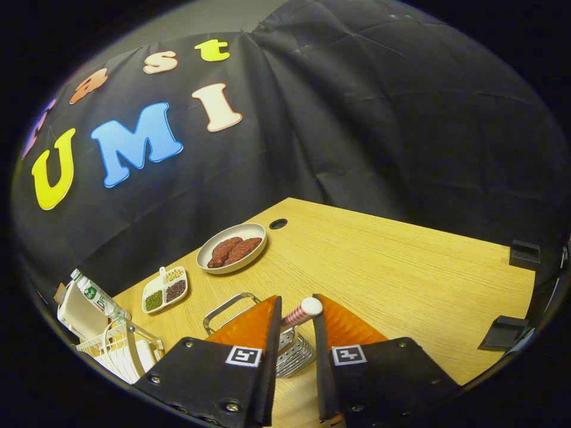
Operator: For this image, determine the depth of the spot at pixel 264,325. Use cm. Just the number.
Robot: 9.5
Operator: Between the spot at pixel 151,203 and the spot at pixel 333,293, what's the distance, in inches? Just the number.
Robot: 27.0
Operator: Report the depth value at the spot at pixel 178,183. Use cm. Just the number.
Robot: 65.6
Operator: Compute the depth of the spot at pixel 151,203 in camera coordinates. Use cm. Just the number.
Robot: 59.7
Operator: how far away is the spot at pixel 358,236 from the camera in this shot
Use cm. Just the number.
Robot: 33.8
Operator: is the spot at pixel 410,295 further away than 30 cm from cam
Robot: No
